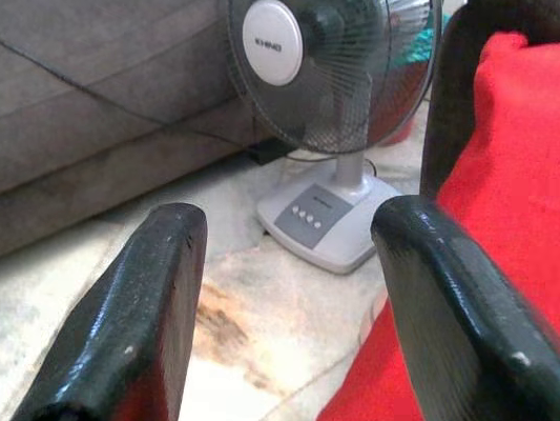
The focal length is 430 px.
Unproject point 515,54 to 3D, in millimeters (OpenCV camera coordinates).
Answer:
(173, -115, 315)

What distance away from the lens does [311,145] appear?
2.004 feet

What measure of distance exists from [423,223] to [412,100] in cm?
45.4

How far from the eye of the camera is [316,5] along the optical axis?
49.0 centimetres

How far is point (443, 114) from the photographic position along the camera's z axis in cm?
46.8

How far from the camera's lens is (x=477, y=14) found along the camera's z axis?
36.4 centimetres

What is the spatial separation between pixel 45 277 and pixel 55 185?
7.89 inches

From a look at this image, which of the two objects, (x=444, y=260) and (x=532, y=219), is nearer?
(x=444, y=260)

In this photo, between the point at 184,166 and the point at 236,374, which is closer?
the point at 236,374

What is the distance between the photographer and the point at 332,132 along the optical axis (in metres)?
0.581

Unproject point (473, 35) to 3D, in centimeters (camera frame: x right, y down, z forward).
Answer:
(17.2, -15.6, 38.0)

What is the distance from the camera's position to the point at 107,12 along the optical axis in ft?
1.967

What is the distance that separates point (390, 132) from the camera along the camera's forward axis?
0.545 metres

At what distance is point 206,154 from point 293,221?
0.219 m

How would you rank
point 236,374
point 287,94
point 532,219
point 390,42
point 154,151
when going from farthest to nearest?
1. point 154,151
2. point 236,374
3. point 287,94
4. point 390,42
5. point 532,219

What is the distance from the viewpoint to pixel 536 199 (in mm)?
273

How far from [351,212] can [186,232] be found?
729 mm

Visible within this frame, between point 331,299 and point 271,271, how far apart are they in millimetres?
120

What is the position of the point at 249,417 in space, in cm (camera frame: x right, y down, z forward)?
(-4.4, 28.8, 60.3)

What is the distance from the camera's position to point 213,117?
792 millimetres

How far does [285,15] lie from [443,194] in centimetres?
28.8

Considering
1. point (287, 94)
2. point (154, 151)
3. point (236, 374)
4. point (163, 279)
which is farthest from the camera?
point (154, 151)

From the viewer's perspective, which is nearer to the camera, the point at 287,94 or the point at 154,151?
the point at 287,94
